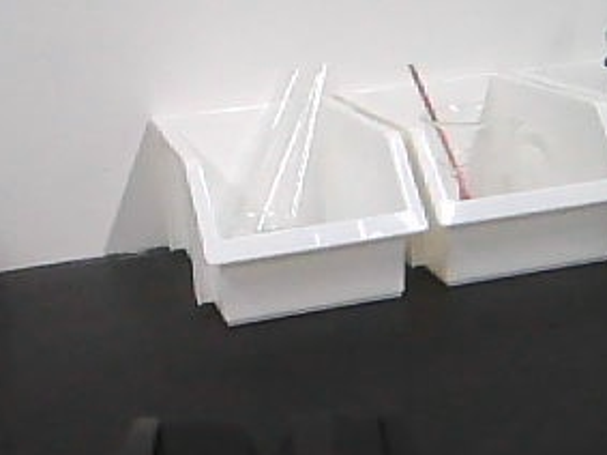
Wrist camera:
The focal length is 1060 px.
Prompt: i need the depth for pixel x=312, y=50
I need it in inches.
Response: 35.2in

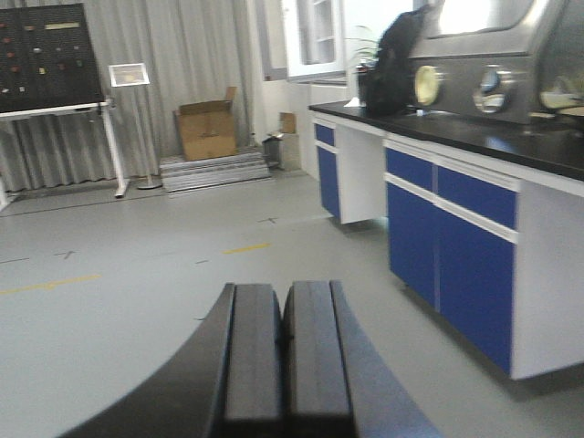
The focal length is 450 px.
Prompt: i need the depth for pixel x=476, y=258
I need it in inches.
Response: 54.7in

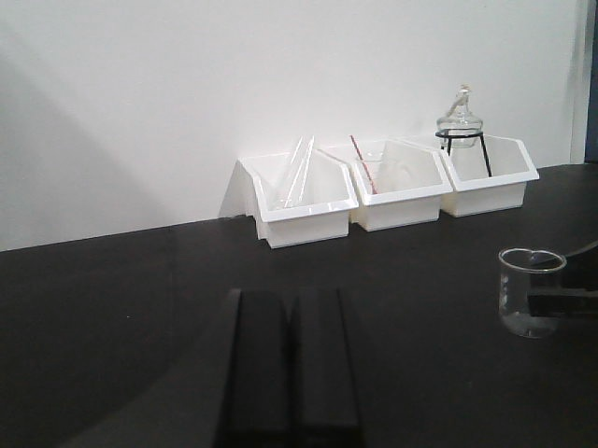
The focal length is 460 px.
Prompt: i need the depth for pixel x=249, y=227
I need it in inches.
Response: 32.2in

